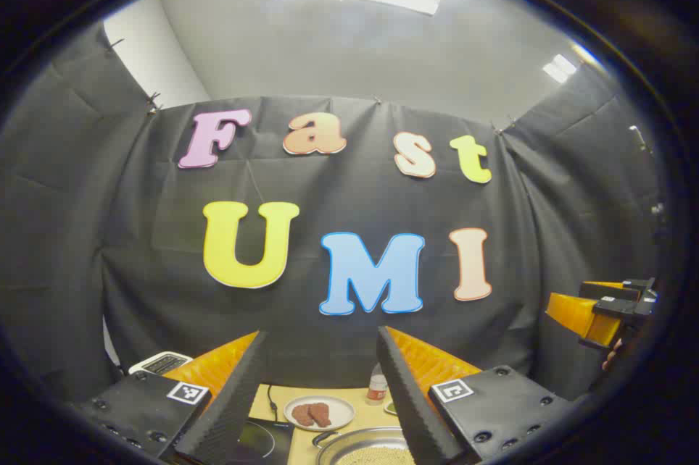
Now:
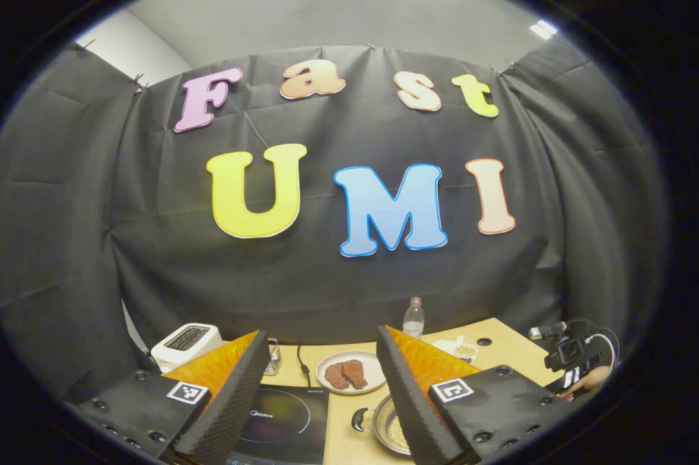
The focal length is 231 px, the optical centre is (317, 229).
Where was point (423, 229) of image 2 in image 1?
[400, 295]
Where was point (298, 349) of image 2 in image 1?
[269, 388]
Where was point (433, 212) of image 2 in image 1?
[412, 280]
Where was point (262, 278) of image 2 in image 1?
[241, 324]
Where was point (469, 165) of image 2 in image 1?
[453, 235]
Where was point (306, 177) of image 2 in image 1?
[296, 235]
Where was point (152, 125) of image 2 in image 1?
[159, 154]
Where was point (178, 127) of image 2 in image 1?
[182, 163]
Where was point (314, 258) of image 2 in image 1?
[294, 311]
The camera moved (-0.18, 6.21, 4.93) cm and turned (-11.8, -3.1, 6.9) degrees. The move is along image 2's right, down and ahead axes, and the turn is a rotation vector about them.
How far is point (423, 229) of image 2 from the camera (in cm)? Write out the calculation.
Same point in image 1: (400, 295)
Lens distortion: too large to triangulate
Depth ≈ 70.7 cm
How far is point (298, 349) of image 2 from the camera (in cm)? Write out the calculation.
Same point in image 1: (269, 388)
Lens distortion: too large to triangulate
Depth ≈ 72.7 cm
